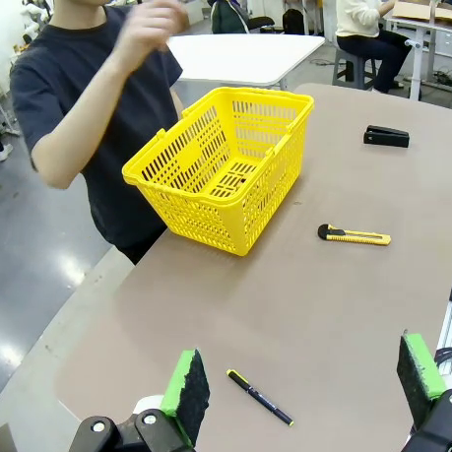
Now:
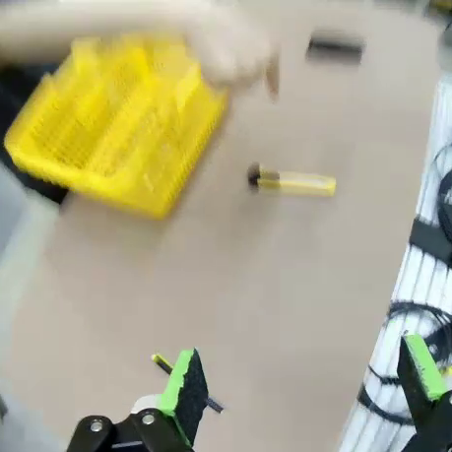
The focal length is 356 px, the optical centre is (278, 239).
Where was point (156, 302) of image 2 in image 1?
[233, 325]
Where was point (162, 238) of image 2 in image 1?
[243, 275]
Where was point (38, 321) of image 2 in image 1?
[110, 336]
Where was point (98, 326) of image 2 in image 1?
[174, 343]
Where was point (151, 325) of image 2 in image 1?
[227, 344]
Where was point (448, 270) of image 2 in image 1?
out of view
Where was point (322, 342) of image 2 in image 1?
[384, 360]
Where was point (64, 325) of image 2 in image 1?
[138, 341]
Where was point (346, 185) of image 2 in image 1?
[398, 241]
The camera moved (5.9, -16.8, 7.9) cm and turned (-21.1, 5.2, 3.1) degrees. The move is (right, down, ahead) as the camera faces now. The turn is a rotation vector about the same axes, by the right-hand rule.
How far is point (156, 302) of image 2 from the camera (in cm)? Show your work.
Match in image 1: (233, 325)
Lens distortion: too large to triangulate
Estimated depth: about 52.4 cm
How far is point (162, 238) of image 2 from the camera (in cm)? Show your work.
Match in image 1: (243, 275)
Lens distortion: small
Corrected for the turn = (243, 275) rotated by (21.1, -5.2, -3.1) degrees = (206, 144)
Shift in y = 144 - 238 = -94 px
Pixels from centre = 144 - 239 = -95 px
Depth = (focal length * move down - pixels from centre * move ahead) / shift = (356 * (-16.8) - (-95) * 7.9) / (-94) = (-5980.8 - (-750.5)) / (-94) = -5230.3 / (-94) = 55.6 cm
